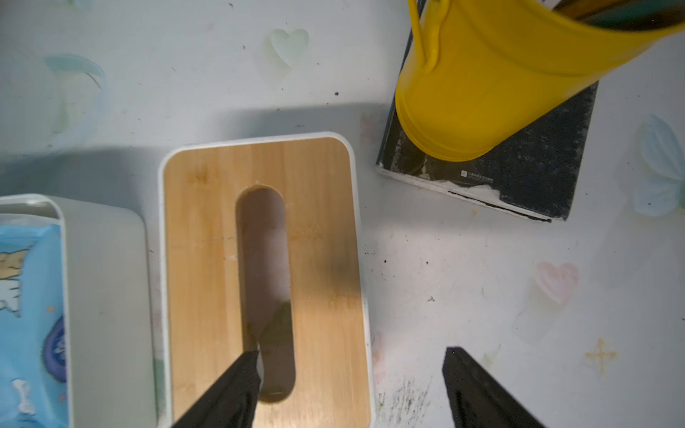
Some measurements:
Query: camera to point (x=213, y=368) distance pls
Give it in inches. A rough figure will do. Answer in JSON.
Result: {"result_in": 6}
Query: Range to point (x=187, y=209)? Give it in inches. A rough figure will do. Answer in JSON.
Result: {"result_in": 6}
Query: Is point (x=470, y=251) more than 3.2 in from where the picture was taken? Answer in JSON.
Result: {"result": true}
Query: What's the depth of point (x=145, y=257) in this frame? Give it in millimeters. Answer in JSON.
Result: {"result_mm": 202}
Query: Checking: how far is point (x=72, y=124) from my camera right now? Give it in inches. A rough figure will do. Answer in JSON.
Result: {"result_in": 8}
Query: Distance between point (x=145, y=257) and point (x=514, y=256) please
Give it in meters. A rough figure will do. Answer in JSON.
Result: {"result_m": 0.31}
